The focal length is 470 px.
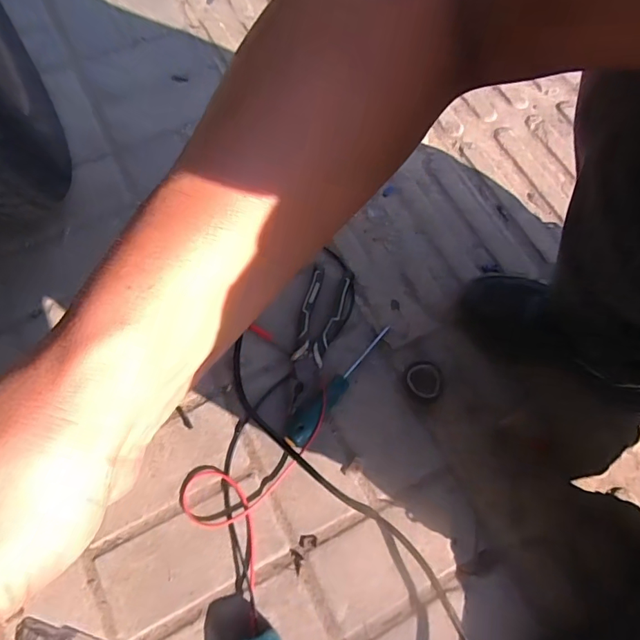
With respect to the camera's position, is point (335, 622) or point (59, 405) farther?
point (335, 622)

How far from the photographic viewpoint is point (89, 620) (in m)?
0.474

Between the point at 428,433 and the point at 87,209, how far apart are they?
53.3 cm

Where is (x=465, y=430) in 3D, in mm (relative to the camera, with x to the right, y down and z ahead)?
(173, 131, 554)

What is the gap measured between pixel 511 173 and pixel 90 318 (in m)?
0.691

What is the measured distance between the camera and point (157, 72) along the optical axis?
0.730m

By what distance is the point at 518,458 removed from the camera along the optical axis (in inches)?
21.38

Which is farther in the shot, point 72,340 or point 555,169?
point 555,169

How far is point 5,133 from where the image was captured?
0.394 m

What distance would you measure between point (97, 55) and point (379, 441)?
0.731 m

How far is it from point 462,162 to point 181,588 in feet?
2.189

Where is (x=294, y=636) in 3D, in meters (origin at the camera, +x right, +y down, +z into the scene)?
(-0.026, 0.321, 0.472)

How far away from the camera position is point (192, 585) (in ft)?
1.603

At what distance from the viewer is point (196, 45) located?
2.475ft

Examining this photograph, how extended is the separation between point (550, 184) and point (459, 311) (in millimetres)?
271

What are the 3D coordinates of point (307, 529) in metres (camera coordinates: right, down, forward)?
(-0.013, 0.229, 0.511)

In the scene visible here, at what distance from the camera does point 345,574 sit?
49.7 centimetres

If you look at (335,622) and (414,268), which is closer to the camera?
(335,622)

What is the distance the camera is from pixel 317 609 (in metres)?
0.482

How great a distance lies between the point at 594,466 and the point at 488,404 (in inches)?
5.42

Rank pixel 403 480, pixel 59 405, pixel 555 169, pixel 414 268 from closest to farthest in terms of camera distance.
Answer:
1. pixel 59 405
2. pixel 403 480
3. pixel 414 268
4. pixel 555 169

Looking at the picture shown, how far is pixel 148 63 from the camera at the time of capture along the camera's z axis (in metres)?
0.737

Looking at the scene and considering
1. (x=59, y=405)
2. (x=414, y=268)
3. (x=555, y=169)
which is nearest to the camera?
(x=59, y=405)
